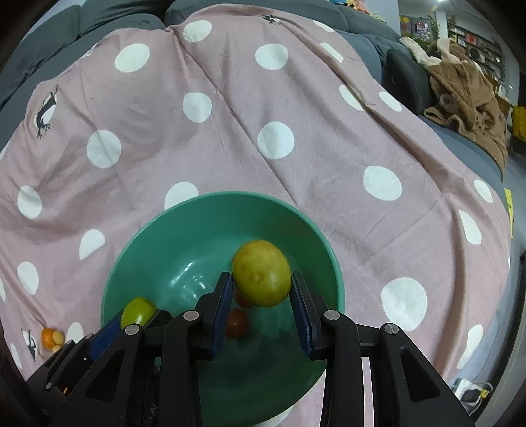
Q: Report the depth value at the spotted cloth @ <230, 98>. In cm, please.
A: 32.6
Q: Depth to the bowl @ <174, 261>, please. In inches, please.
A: 8.7
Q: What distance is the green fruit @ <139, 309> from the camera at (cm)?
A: 11.9
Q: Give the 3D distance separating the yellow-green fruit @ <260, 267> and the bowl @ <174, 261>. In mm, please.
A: 155
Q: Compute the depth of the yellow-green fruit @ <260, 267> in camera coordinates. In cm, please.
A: 10.6
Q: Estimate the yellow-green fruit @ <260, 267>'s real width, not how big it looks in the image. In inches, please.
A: 1.3
